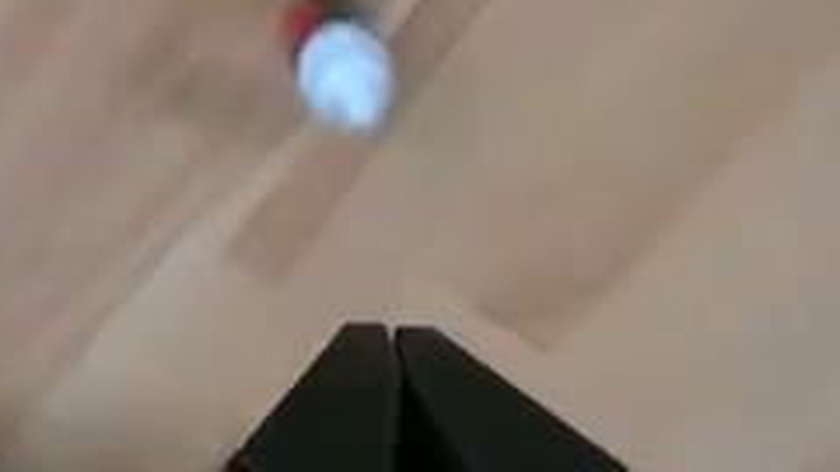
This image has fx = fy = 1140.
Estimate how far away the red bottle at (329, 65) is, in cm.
21.6
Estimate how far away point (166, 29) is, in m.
0.245
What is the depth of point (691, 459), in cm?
31.8
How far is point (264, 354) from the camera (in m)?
0.285
